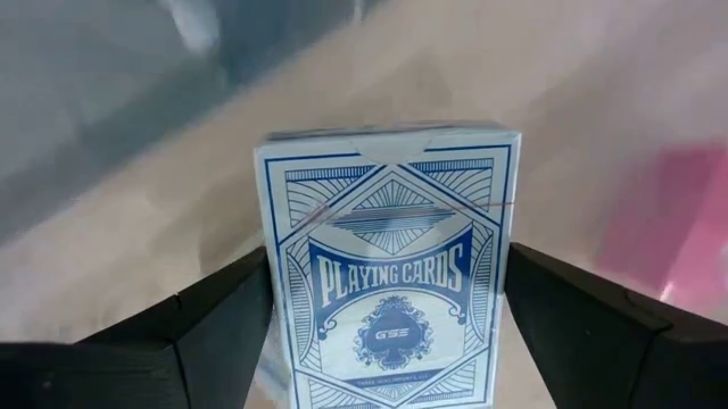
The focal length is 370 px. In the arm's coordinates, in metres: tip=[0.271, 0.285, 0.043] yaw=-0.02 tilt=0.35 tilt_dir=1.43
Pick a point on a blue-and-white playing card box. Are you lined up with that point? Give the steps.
Blue-and-white playing card box: pixel (388, 273)
Spot straight below the gripper: (397, 264)
Offset right in the picture ≈ -0.004 m
Offset up in the picture ≈ 0.000 m
Picture right, in the arm's axes = (cos(yaw), sin(yaw)) = (cos(-0.02), sin(-0.02)) = (1.000, -0.020)
Picture up, in the arm's axes = (-sin(yaw), cos(yaw)) = (0.020, 1.000)
Move = offset right × picture right + offset up × picture up = -0.004 × (1.000, -0.020) + 0.000 × (0.020, 1.000) = (-0.004, 0.000) m
New position = tip + move = (0.271, 0.285) + (-0.004, 0.000) = (0.267, 0.285) m
Distance to move = √((-0.004)² + 0.000²) = 0.004 m
Lined up (within 0.02 m)? 0.004 < 0.02, so yes
